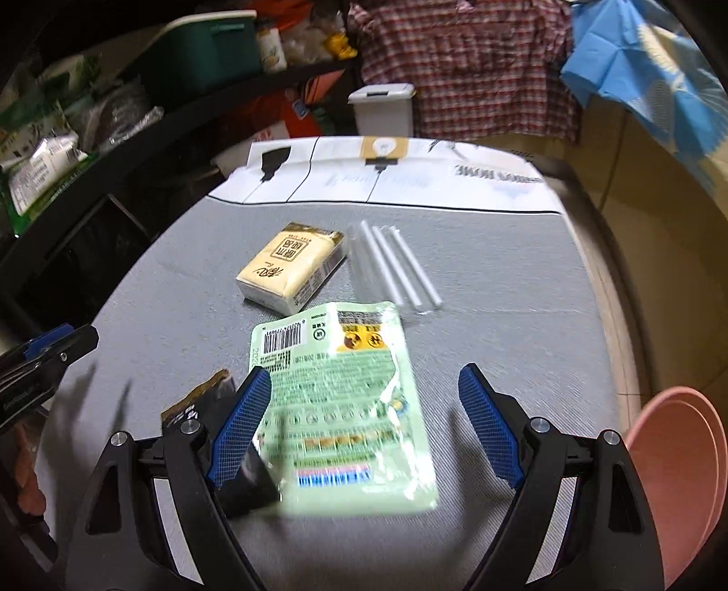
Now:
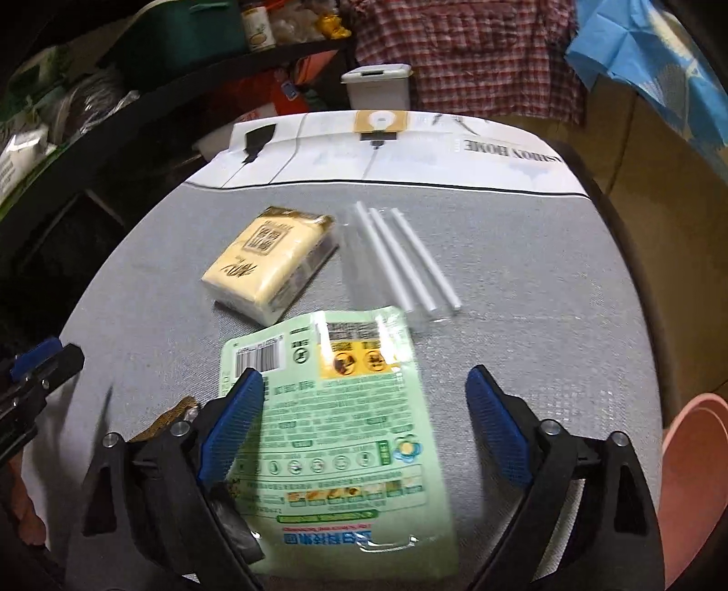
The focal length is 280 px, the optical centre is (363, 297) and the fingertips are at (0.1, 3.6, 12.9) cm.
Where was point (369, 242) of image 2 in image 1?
[371, 253]
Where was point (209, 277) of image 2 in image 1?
[244, 277]
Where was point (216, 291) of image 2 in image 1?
[249, 288]
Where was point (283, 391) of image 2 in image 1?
[303, 360]
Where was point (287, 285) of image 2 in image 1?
[307, 285]
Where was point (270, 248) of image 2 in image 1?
[293, 256]
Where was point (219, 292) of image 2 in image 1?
[251, 289]
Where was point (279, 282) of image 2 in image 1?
[301, 282]
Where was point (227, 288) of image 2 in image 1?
[259, 286]
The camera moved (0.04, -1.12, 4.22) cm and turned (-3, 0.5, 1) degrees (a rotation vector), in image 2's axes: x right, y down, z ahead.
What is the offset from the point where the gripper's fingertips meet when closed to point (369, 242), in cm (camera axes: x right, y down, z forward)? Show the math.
Same point in image 1: (371, 253)
Lens distortion: small
Without the rotation = (371, 253) rotated by (3, -0.5, -1) degrees = (368, 238)
Parallax in y = 238 - 242 = -4 px, too small to triangulate
Estimated depth ≈ 16.4 cm
Right of the camera = (x - centre x) · depth / focal length = (369 - 363) · 16.4 / 280 = 0.4 cm
Down from the camera = (y - centre y) · depth / focal length = (242 - 297) · 16.4 / 280 = -3.2 cm
Offset = (right, down, depth) - fingertips = (0.4, -3.2, 16.4) - (0.1, 3.6, 12.9) = (0.3, -6.8, 3.5) cm
Between the fingers? no
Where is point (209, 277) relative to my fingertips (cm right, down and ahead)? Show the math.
Same point in image 1: (244, 277)
Lens distortion: too large to triangulate
Estimated depth ≈ 14.4 cm
Right of the camera ≈ -8.9 cm
Down from the camera ≈ -1.2 cm
Offset = (right, down, depth) - fingertips = (-8.9, -1.2, 14.4) - (0.1, 3.6, 12.9) = (-9.0, -4.8, 1.5) cm
Between the fingers? no
